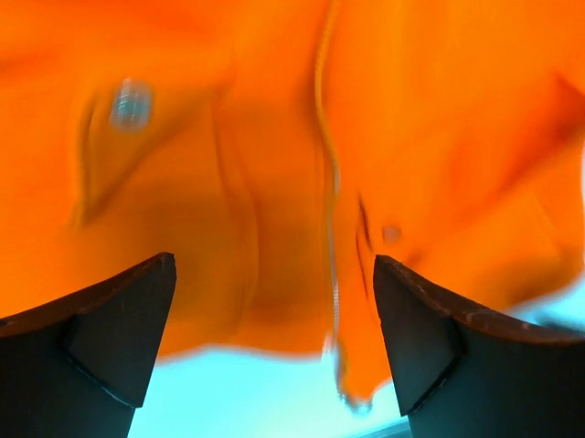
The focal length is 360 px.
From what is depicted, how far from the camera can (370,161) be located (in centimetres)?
22.5

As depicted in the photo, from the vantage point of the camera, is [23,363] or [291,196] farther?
[291,196]

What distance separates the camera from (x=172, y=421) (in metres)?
0.293

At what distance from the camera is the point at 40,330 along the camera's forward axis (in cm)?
7.2

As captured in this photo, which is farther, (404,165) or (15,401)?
(404,165)

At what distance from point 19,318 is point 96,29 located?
0.465 feet

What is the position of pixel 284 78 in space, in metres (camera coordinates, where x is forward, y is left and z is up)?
(0.189, 0.000, 0.076)

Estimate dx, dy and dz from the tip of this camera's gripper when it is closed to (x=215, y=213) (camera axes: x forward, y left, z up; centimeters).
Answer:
(6.9, 3.7, 2.2)

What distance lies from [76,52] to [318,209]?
15.2 cm

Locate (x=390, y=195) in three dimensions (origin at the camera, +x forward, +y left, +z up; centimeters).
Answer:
(23.9, -7.0, 1.8)

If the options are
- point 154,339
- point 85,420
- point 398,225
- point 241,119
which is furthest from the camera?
point 398,225

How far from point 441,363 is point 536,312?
31.6 cm

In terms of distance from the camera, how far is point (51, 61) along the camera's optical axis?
0.169 meters

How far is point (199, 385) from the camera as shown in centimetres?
28.6

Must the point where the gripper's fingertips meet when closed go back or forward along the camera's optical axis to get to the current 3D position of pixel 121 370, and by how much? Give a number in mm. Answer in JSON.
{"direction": "back", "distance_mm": 46}

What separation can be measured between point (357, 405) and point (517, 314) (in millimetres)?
168

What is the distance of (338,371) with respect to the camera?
309 mm

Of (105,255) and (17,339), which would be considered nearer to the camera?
(17,339)

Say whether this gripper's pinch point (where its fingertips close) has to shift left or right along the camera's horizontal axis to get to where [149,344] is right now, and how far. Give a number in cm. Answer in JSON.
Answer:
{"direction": "left", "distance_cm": 4.2}

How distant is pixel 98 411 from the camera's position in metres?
0.091

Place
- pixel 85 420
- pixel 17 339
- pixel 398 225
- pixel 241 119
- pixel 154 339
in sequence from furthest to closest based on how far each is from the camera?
pixel 398 225
pixel 241 119
pixel 154 339
pixel 85 420
pixel 17 339

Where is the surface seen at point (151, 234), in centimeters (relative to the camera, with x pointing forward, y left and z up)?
(21.2, 8.0, -0.7)

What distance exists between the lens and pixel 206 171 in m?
0.208

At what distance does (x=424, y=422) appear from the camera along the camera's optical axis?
9.4cm

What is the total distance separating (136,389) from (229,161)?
0.423ft

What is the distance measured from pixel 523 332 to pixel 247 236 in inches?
6.97

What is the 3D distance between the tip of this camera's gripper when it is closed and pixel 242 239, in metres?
0.083
